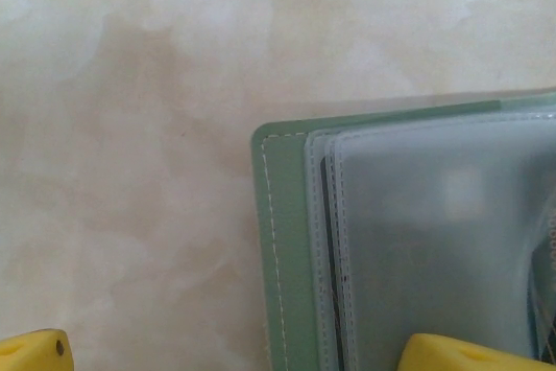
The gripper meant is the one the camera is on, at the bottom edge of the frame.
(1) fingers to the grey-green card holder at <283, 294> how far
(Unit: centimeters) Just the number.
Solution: 1.7
